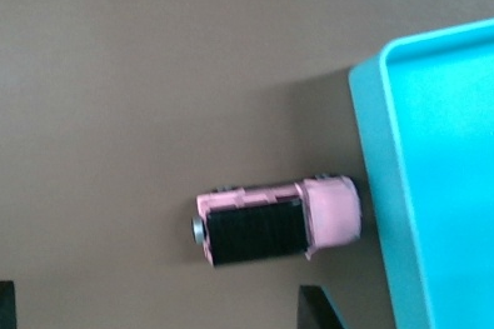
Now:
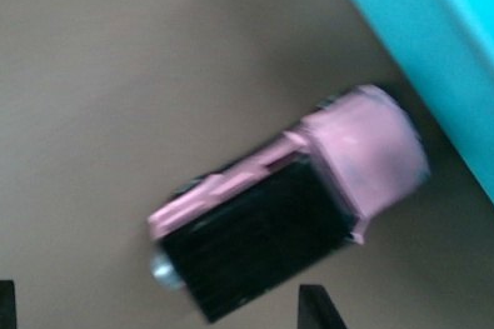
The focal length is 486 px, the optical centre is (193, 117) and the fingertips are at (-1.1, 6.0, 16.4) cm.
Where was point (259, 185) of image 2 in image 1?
[270, 206]
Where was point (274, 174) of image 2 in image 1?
[280, 203]
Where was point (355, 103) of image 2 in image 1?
[335, 183]
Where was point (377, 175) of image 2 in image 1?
[331, 226]
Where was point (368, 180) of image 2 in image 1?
[325, 227]
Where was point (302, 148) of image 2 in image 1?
[299, 195]
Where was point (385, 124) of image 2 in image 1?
[346, 201]
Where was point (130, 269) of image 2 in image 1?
[172, 222]
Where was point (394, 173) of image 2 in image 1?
[340, 229]
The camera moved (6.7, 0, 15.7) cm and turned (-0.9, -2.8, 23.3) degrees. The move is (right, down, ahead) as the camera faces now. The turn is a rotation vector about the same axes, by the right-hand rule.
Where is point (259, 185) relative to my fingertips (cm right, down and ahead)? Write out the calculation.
In image 1: (270, 206)
Lens distortion: small
Corrected for the turn = (270, 206) rotated by (0.9, 2.8, -23.3) degrees = (321, 156)
Parallax in x = 321 - 259 = 62 px
Pixels from centre = 321 - 193 = 128 px
Depth = (focal length * move right - pixels from centre * move ahead) / parallax = (486 * 6.7 - 128 * 15.7) / 62 = (3256.2 - 2009.6) / 62 = 1246.6 / 62 = 20.1 cm
Right of the camera = (x - centre x) * depth / focal length = (259 - 193) * 20.1 / 486 = 2.7 cm
Down from the camera = (y - centre y) * depth / focal length = (185 - 117) * 20.1 / 486 = 2.8 cm
From the fingertips = (right, down, depth) - fingertips = (2.7, 2.8, 20.1) - (-1.1, 6.0, 16.4) = (3.8, -3.2, 3.7) cm
Would closing now pinch that exact spot? no
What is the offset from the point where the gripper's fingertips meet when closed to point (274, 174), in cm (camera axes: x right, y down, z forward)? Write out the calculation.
In image 1: (280, 203)
Lens distortion: small
Corrected for the turn = (280, 203) rotated by (0.9, 2.8, -23.3) degrees = (330, 150)
Parallax in x = 330 - 274 = 56 px
Pixels from centre = 330 - 193 = 137 px
Depth = (focal length * move right - pixels from centre * move ahead) / parallax = (486 * 6.7 - 137 * 15.7) / 56 = (3256.2 - 2150.9) / 56 = 1105.3 / 56 = 19.7 cm
Right of the camera = (x - centre x) * depth / focal length = (274 - 193) * 19.7 / 486 = 3.3 cm
Down from the camera = (y - centre y) * depth / focal length = (174 - 117) * 19.7 / 486 = 2.3 cm
From the fingertips = (right, down, depth) - fingertips = (3.3, 2.3, 19.7) - (-1.1, 6.0, 16.4) = (4.4, -3.7, 3.3) cm
Would closing now pinch that exact spot? no
